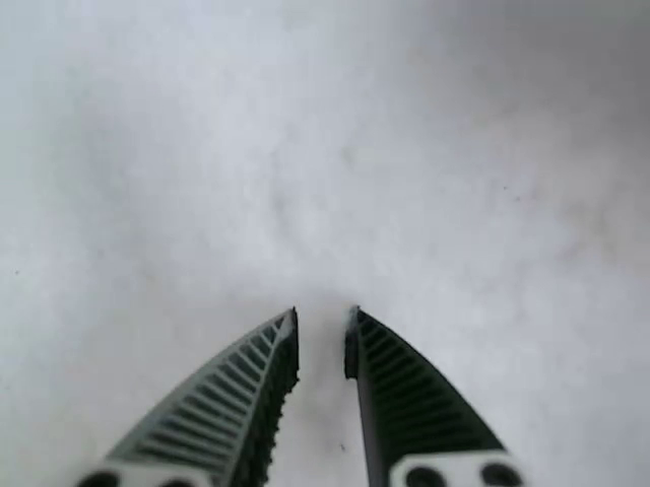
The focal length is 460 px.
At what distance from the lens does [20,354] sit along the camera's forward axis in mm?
188

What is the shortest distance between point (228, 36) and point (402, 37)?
0.198ft

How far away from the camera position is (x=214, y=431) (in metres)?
0.090

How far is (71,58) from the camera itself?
175 millimetres

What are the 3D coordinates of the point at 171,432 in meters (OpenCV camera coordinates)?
(-0.029, 0.036, 0.089)

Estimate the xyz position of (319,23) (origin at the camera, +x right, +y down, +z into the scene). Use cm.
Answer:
(-0.2, -7.3, 15.2)

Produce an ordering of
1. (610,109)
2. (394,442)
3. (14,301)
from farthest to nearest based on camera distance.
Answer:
(14,301) → (610,109) → (394,442)

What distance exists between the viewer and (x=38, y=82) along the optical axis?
18.0 centimetres

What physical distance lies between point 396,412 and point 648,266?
94 millimetres

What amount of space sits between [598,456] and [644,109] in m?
0.101

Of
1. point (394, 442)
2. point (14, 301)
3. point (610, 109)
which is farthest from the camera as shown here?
point (14, 301)

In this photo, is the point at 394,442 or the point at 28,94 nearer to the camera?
the point at 394,442

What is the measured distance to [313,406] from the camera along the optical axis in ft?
0.517

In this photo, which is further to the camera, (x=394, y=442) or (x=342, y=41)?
(x=342, y=41)

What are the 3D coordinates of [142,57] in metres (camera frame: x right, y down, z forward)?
(-0.066, -0.067, 0.166)

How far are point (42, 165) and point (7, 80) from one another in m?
0.039

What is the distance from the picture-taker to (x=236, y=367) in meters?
0.106

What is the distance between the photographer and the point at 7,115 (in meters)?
0.182

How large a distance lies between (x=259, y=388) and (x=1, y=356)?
0.150 metres

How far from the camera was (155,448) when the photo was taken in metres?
0.086

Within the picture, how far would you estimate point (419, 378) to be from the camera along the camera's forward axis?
93 millimetres

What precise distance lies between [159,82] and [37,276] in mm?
94
